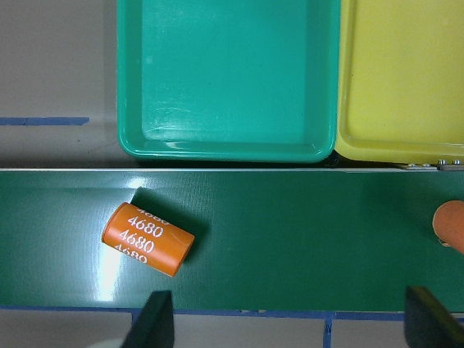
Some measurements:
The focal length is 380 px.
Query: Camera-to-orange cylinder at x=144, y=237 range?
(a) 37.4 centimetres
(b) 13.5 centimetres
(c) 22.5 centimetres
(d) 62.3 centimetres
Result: a
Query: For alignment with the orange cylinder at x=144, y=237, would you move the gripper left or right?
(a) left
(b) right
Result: a
